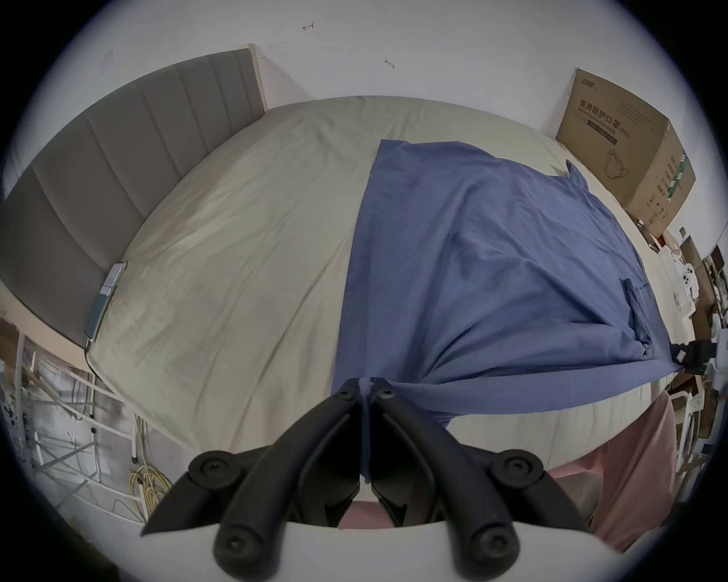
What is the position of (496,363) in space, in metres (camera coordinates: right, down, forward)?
(0.110, 0.060, 0.153)

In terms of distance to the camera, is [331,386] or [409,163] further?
[409,163]

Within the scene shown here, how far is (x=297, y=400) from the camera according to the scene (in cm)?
14.4

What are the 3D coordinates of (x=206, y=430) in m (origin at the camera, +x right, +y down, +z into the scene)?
(-0.135, 0.118, 0.126)

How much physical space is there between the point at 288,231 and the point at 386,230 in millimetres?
113

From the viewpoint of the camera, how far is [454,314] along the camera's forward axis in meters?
0.178

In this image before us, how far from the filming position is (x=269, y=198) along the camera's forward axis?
0.908 feet

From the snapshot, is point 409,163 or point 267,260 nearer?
point 267,260

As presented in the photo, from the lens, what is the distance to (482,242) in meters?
0.216

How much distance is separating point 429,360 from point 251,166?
45.1cm

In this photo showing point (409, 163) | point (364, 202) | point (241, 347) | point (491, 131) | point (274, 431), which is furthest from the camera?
point (491, 131)

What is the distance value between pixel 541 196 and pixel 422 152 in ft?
0.741

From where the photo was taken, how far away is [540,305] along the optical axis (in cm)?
17.8

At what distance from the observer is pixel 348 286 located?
0.194 meters

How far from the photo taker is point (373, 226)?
23.3cm

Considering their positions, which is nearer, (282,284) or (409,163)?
(282,284)

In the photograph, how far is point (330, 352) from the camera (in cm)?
16.4

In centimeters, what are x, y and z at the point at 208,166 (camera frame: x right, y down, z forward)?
(-39.6, -31.9, 39.3)

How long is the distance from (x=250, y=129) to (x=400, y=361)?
840 millimetres

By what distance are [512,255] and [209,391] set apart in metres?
0.333

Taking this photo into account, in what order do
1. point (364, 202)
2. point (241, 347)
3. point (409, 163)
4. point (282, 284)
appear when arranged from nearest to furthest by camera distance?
point (241, 347) < point (282, 284) < point (364, 202) < point (409, 163)

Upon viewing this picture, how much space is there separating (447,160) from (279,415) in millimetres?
413

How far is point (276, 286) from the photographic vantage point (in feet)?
0.649
